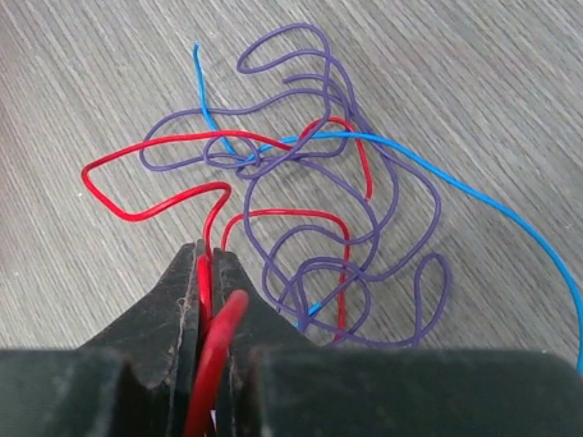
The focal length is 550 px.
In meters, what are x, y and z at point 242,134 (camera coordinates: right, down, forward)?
(-0.022, -0.036, 0.237)

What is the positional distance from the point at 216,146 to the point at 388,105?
7.4 centimetres

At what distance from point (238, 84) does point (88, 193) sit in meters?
0.086

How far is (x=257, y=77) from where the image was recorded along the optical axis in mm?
242

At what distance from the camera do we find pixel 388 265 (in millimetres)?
223

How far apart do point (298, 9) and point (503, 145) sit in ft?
0.336

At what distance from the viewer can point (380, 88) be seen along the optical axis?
0.763 ft

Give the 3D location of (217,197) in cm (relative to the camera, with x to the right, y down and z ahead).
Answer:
(-3.2, -0.9, 23.9)

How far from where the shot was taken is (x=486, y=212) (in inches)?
8.65

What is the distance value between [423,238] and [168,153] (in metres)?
0.115

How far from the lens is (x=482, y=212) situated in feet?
0.722

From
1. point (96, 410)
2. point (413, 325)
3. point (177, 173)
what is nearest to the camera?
point (96, 410)

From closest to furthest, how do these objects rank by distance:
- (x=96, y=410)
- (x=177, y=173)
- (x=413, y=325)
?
(x=96, y=410) → (x=413, y=325) → (x=177, y=173)

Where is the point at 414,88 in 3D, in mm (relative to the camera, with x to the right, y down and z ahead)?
(49, -53, 230)

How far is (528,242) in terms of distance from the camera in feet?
0.709

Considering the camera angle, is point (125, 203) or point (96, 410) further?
point (125, 203)

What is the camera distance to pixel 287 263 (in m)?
0.230

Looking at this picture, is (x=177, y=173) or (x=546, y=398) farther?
(x=177, y=173)

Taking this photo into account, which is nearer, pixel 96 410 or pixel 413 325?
pixel 96 410

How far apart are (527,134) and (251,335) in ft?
0.563

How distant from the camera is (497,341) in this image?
8.40 inches

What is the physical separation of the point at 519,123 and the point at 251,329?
17.0 centimetres

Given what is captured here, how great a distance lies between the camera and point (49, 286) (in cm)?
24.7
